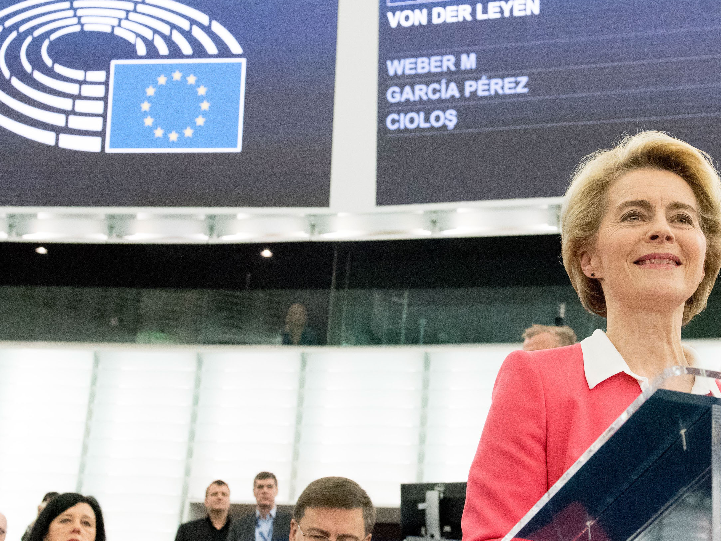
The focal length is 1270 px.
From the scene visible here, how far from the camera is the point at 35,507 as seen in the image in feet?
36.6

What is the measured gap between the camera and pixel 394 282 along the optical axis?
10.9 meters

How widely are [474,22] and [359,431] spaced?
3591 millimetres

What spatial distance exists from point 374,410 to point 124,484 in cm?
233

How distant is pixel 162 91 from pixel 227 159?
810 mm

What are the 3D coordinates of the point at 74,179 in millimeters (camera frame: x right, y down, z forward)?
(-2287, -726, 10187)

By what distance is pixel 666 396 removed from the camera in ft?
2.93

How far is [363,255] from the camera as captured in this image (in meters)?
11.0

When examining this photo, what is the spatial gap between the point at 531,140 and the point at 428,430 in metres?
2.78

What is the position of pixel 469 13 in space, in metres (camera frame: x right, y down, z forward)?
(0.82, -1.92, 9.47)

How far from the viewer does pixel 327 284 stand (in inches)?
436

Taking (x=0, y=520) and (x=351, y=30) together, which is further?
(x=351, y=30)

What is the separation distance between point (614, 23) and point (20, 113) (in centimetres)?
480

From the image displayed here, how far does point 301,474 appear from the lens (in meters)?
10.8

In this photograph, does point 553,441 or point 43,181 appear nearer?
point 553,441

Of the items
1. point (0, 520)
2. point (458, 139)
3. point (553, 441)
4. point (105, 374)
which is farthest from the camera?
point (105, 374)

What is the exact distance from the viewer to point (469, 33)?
945 centimetres

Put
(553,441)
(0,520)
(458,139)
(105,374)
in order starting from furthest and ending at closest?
1. (105,374)
2. (458,139)
3. (0,520)
4. (553,441)

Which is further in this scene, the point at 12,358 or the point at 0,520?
the point at 12,358

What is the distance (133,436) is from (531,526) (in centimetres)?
1049

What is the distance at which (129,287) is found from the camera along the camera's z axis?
456 inches

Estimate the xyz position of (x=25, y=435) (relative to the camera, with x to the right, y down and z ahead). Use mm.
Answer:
(-3008, 1479, 11426)

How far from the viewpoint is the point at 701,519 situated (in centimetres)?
104
